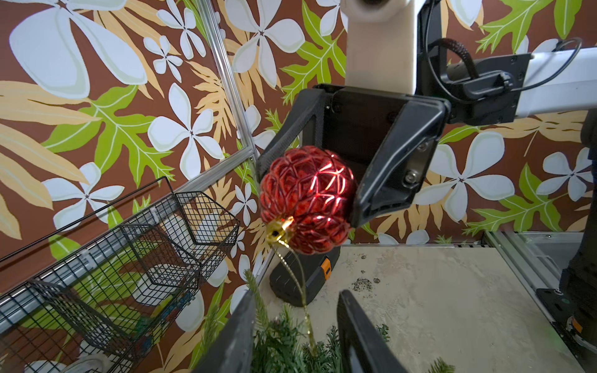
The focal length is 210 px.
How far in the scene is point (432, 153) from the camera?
133 mm

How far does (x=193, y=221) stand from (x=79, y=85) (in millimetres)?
317

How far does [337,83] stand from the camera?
60.4cm

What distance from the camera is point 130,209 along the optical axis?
0.40m

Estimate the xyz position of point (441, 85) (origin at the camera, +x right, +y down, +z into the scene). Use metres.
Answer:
(0.136, -0.087, 0.197)

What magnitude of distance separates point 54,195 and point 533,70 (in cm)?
58.8

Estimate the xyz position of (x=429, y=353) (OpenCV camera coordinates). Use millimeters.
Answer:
(271, 326, 429)

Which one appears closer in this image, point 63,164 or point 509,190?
point 63,164

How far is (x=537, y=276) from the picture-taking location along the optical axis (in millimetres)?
507

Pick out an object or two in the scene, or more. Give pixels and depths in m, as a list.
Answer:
- red faceted ornament (307, 200): 0.092 m

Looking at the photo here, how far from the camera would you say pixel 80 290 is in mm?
325

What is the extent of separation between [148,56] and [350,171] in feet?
1.82

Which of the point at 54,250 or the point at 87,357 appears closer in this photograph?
the point at 87,357

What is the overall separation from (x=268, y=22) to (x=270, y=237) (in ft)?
2.26

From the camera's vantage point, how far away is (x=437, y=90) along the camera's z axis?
0.20 meters

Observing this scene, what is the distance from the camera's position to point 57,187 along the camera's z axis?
1.009 ft

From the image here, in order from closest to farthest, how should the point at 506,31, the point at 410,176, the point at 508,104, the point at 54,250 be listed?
1. the point at 410,176
2. the point at 508,104
3. the point at 54,250
4. the point at 506,31

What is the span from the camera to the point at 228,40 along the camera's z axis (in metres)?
0.66
